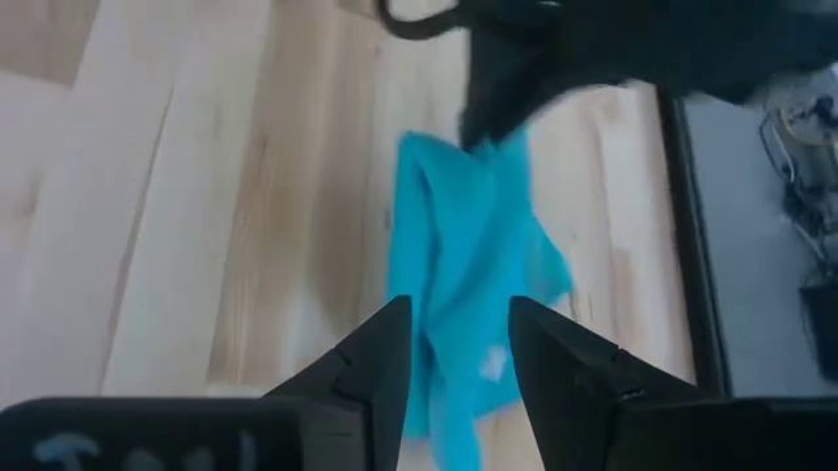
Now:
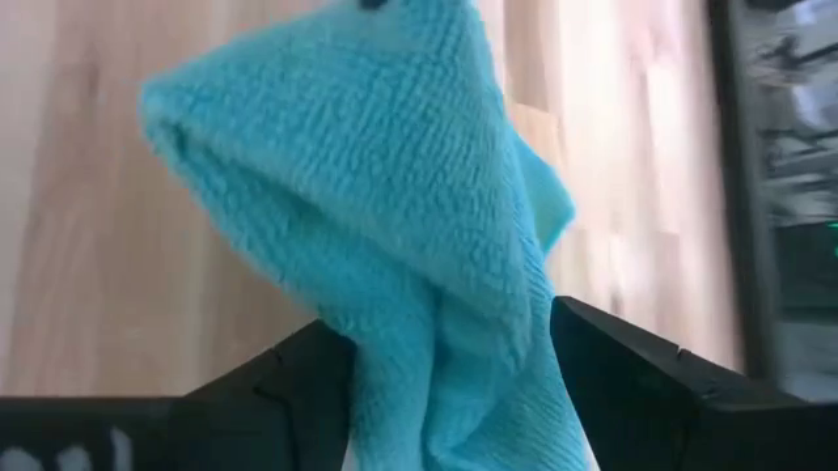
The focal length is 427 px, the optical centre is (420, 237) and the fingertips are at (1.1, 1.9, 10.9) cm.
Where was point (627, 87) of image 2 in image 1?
[583, 143]
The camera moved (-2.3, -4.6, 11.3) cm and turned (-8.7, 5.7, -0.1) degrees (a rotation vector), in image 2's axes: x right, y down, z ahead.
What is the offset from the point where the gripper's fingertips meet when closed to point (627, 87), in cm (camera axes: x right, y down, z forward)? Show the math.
Same point in image 1: (583, 143)
Lens distortion: small
Without the rotation = (583, 143) rotated by (8.7, -5.7, 0.1) degrees = (542, 77)
Parallax in x = 542 - 627 = -85 px
Pixels from centre = 542 - 420 = 122 px
Depth = (focal length * move right - pixels from centre * move ahead) / parallax = (427 * (-2.3) - 122 * 11.3) / (-85) = (-982.1 - 1378.6) / (-85) = -2360.7 / (-85) = 27.8 cm
Right of the camera ≈ 13.6 cm
Down from the camera ≈ -9.9 cm
Offset = (right, down, depth) - fingertips = (13.6, -9.9, 27.8) - (1.1, 1.9, 10.9) = (12.5, -11.8, 16.9) cm
Would the fingertips close on that exact spot? no
